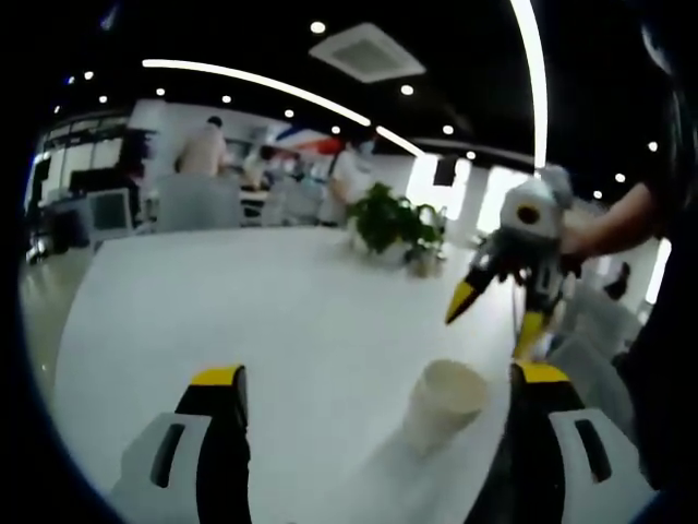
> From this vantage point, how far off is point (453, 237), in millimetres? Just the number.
5218
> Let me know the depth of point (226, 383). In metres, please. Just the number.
0.076
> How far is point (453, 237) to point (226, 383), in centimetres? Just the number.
556.5
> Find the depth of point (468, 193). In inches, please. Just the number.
194.6
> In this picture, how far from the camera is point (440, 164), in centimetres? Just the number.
229.4
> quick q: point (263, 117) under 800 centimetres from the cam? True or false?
true
